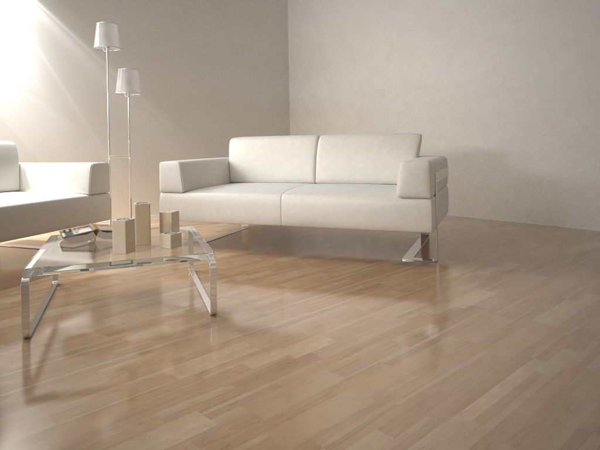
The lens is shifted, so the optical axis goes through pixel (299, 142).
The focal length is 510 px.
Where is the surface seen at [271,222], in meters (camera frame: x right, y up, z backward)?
(-0.17, -0.48, -3.11)

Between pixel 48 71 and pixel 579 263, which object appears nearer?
pixel 579 263

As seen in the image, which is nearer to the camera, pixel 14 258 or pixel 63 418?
pixel 63 418

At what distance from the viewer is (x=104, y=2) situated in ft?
15.2

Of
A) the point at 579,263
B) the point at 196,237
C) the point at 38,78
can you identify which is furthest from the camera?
the point at 38,78

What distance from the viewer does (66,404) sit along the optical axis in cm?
138

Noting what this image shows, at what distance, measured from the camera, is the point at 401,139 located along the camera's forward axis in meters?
3.49

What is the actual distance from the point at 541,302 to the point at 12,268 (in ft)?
9.10

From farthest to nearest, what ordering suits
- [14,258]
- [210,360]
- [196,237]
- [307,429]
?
1. [14,258]
2. [196,237]
3. [210,360]
4. [307,429]

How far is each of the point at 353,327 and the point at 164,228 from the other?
957 millimetres

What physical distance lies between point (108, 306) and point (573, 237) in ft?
9.88

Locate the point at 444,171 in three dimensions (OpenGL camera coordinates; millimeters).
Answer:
(934, -184, -3317)

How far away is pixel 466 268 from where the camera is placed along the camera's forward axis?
2740mm

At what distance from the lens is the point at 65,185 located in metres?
3.37

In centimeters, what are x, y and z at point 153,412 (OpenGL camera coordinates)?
(-38, -70, -133)

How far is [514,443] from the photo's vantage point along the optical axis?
117 cm

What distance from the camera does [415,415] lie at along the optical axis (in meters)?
1.29

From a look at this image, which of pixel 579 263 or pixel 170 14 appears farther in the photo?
pixel 170 14

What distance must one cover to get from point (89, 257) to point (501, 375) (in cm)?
154

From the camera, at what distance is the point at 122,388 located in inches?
57.7

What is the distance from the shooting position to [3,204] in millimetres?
2766

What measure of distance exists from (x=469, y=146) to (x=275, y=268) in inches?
95.1

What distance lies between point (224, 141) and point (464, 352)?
414cm
